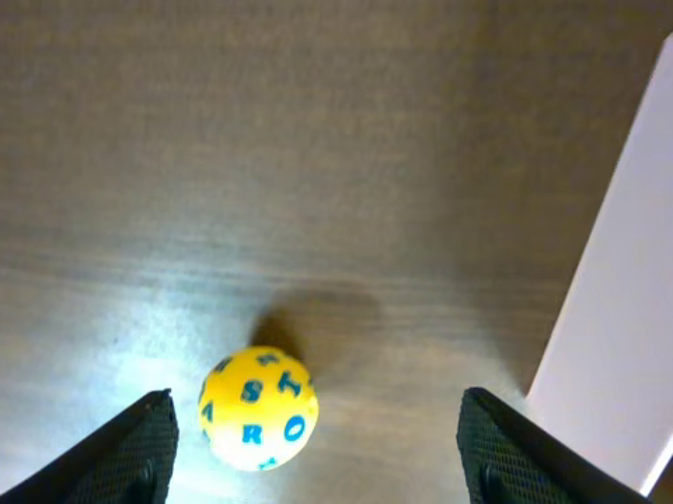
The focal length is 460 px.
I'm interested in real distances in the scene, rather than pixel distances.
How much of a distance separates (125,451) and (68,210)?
0.804ft

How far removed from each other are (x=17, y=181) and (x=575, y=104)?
30.6 centimetres

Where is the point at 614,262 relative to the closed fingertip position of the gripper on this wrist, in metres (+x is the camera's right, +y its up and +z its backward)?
(0.112, 0.030, -0.084)

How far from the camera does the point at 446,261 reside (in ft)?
0.76

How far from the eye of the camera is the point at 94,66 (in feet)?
0.76

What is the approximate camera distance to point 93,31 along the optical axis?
0.22 meters

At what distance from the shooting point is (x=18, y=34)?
0.23 m

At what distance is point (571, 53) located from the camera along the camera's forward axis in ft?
0.60

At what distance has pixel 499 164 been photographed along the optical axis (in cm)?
20.7

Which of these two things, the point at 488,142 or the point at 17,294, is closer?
the point at 488,142

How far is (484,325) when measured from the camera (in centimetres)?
24.1

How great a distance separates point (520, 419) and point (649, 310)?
97 millimetres

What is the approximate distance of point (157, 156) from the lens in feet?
0.80

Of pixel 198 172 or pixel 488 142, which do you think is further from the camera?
pixel 198 172

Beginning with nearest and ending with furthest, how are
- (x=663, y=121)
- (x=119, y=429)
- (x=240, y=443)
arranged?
(x=119, y=429) < (x=663, y=121) < (x=240, y=443)

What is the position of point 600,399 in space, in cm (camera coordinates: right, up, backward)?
(9.7, -5.4, -16.8)

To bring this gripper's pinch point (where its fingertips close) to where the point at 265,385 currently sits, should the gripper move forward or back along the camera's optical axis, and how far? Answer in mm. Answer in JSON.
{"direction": "forward", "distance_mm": 135}

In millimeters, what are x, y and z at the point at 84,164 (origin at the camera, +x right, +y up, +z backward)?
(-144, 50, -255)

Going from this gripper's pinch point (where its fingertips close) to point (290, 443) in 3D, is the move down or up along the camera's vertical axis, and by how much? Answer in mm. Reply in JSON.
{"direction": "down", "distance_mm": 64}

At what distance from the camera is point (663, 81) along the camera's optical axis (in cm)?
16.7

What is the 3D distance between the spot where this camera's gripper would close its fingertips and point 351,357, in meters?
0.18

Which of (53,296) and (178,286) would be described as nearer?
(178,286)

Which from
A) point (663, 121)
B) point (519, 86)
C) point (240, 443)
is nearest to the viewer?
point (663, 121)

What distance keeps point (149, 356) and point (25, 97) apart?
174mm

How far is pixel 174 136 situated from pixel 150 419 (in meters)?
0.19

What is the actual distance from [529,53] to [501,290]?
11.0 centimetres

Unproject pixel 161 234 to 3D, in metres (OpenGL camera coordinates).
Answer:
(-0.102, 0.010, -0.262)
